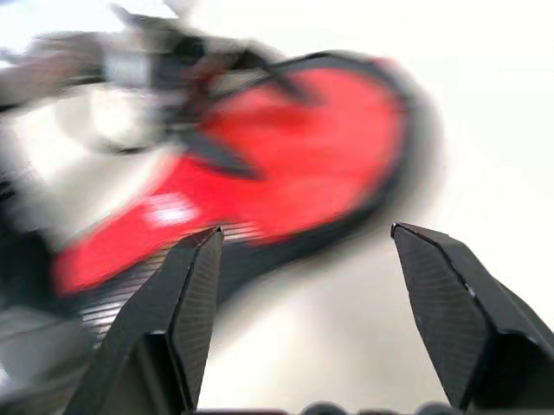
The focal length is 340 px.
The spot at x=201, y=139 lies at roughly 248 mm from the camera.
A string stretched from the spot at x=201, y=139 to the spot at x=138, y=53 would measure 68 mm.
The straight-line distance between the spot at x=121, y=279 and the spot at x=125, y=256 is 15 mm.
